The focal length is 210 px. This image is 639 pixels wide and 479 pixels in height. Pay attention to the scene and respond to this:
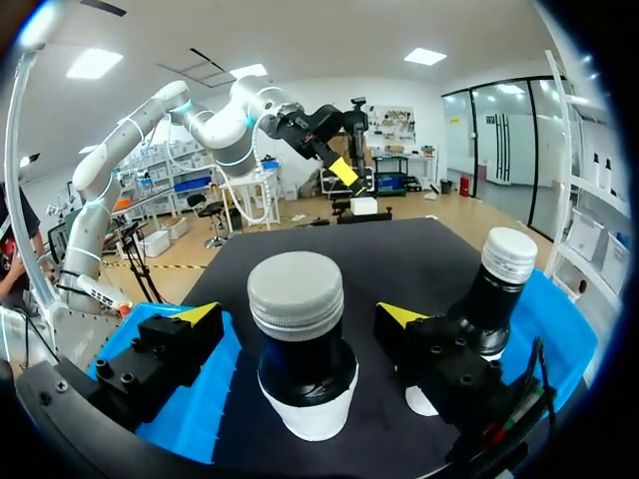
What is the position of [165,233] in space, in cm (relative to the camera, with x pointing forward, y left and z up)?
(241.1, 193.3, 0.4)

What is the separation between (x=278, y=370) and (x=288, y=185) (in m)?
4.31

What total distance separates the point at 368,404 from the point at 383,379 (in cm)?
3.9

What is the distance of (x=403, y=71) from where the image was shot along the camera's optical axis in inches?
116.40

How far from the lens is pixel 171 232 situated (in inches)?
103.37

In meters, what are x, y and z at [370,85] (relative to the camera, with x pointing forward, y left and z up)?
(3.468, -1.324, 3.091)

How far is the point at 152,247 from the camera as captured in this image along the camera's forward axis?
2173mm

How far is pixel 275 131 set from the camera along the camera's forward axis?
1.229 feet

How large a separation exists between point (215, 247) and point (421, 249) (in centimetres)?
233.3

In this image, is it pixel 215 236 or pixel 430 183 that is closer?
pixel 215 236

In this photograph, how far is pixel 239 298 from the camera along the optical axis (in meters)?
0.36

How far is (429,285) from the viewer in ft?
1.10

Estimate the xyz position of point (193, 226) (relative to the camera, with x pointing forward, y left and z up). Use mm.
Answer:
(3203, 1926, 123)

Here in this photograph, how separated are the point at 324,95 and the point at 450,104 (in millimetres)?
2879

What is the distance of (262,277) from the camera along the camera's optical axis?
8.3 cm

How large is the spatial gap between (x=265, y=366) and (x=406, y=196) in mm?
4066

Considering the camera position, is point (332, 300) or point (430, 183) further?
point (430, 183)

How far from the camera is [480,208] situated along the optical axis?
2716 mm

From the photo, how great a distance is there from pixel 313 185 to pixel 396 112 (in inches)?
97.03

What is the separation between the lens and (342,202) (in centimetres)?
285.0

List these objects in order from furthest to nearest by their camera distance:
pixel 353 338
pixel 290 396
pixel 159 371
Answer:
pixel 353 338
pixel 290 396
pixel 159 371

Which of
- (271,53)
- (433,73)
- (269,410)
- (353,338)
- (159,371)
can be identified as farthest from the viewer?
(433,73)

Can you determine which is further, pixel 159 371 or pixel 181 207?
pixel 181 207
